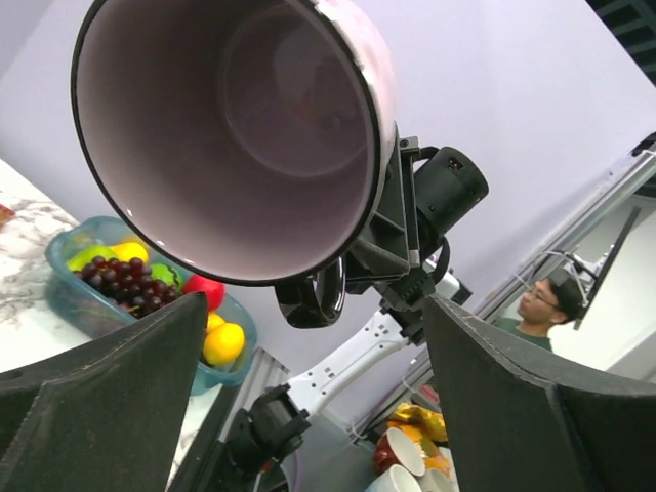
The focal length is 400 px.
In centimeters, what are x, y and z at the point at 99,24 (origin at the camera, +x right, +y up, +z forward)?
(-6.5, 6.3, 11.1)

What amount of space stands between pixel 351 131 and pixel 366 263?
0.067m

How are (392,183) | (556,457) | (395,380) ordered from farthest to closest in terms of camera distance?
(395,380) → (392,183) → (556,457)

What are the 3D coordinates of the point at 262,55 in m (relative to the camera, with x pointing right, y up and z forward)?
(-0.028, 0.079, 0.162)

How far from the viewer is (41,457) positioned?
0.066 meters

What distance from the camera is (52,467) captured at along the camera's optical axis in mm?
69

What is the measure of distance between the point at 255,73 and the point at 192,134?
0.038 meters

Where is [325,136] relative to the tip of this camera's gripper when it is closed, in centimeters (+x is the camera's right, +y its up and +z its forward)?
(0.4, 6.9, 2.7)

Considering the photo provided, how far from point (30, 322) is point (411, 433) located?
2.793 ft

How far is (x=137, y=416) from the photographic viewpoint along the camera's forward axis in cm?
9.7

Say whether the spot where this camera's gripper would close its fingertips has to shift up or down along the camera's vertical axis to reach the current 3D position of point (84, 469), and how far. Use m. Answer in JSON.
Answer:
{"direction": "down", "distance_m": 0.024}

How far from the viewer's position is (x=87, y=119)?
120mm

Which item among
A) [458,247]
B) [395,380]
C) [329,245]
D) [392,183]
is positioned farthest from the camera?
[395,380]

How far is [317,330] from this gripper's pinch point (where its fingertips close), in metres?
0.770

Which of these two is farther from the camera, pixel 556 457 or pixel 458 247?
pixel 458 247

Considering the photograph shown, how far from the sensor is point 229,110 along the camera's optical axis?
0.169 m

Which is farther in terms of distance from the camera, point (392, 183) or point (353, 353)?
point (353, 353)

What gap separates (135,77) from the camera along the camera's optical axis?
5.14 inches

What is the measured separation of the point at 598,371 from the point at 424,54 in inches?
30.41

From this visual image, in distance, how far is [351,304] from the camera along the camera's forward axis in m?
0.881

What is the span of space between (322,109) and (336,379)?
0.483 meters

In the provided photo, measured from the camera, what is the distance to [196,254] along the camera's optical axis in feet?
0.445

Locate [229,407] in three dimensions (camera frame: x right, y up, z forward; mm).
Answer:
(-180, -277, 709)

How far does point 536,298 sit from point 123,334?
5.330ft

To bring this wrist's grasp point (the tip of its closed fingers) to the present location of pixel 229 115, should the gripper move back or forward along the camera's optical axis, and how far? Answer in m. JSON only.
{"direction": "forward", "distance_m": 0.021}

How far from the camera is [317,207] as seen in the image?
16.0 centimetres

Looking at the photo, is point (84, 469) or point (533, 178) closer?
point (84, 469)
